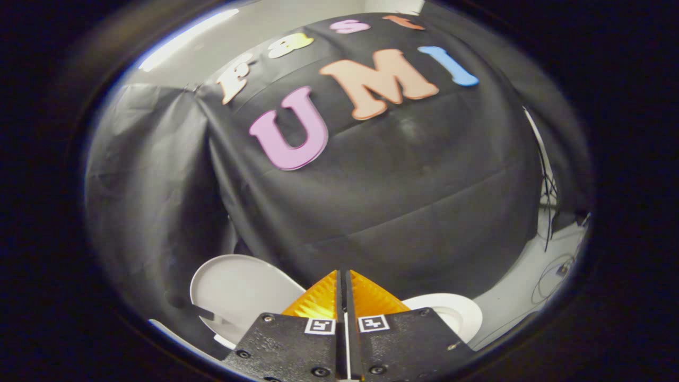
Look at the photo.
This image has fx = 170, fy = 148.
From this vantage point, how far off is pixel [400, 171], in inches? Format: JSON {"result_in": 20.2}
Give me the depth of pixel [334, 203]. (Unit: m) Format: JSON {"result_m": 0.568}
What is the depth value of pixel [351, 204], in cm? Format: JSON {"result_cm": 55.7}
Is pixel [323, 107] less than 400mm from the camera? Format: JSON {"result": false}
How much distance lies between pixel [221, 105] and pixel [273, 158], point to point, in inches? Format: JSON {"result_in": 20.0}
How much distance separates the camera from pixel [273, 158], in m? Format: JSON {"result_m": 0.590}
